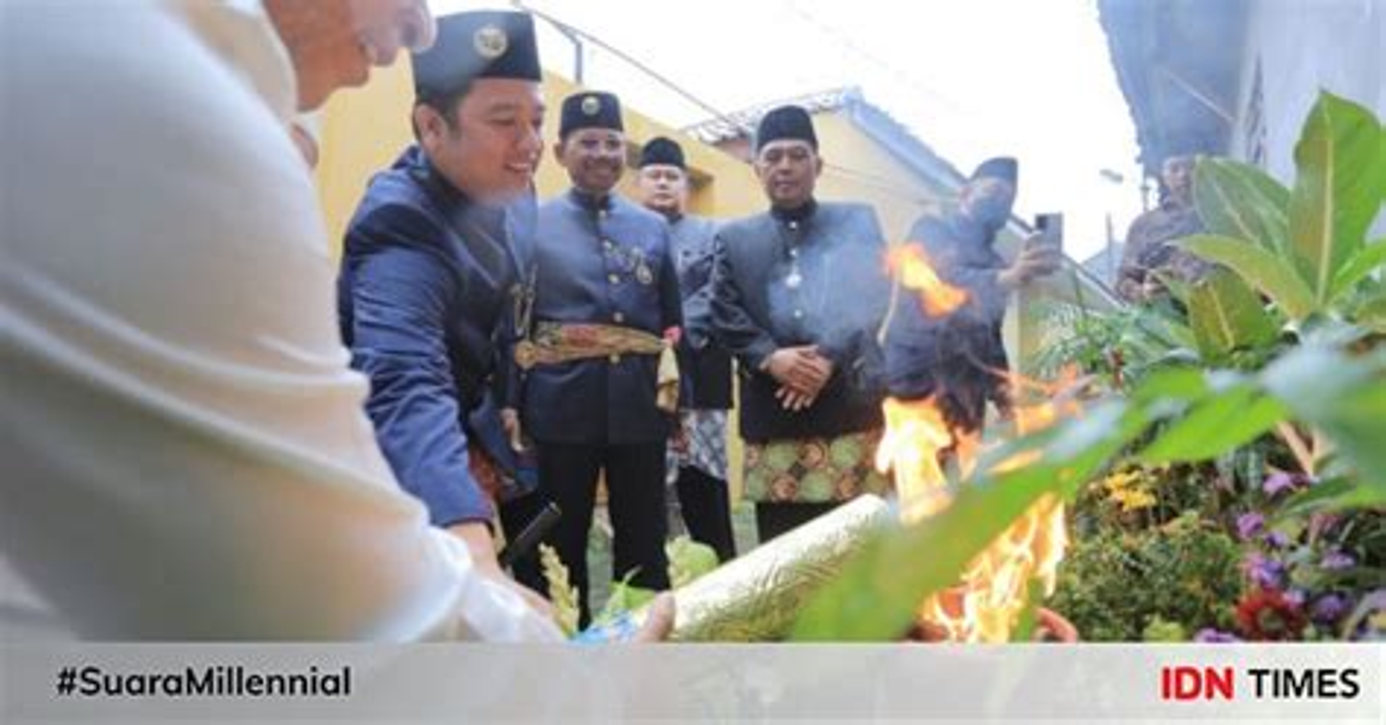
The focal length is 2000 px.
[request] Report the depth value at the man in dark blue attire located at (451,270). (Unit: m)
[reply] About 3.66 metres.
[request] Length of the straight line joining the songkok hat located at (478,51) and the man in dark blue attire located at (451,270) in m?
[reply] About 0.41 metres.
